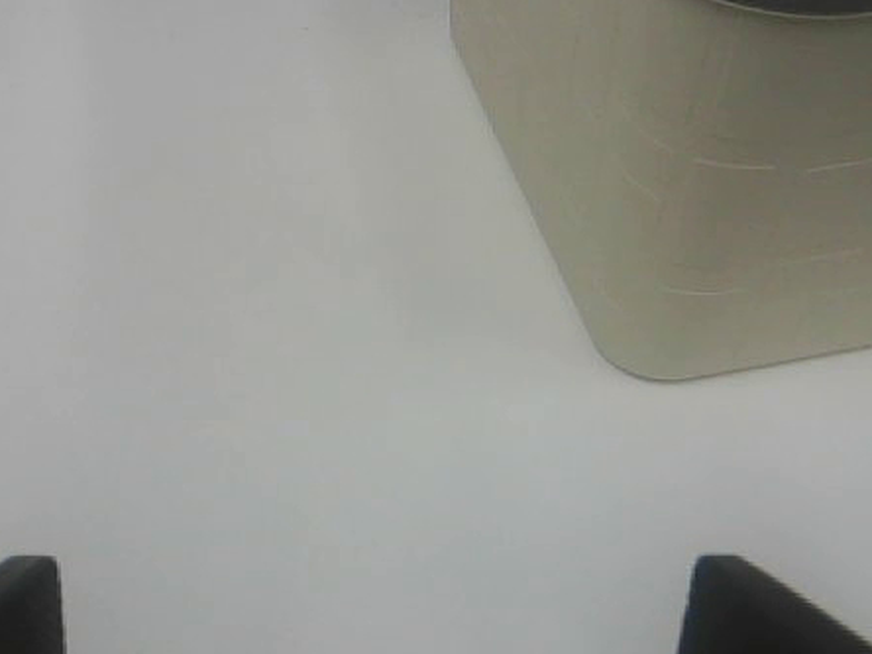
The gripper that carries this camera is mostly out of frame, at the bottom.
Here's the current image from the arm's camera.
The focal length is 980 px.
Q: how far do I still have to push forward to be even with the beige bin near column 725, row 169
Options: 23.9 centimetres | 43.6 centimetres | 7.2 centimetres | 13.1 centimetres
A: 23.9 centimetres
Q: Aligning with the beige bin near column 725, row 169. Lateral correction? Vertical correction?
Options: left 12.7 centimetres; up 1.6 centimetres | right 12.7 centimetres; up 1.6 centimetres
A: right 12.7 centimetres; up 1.6 centimetres
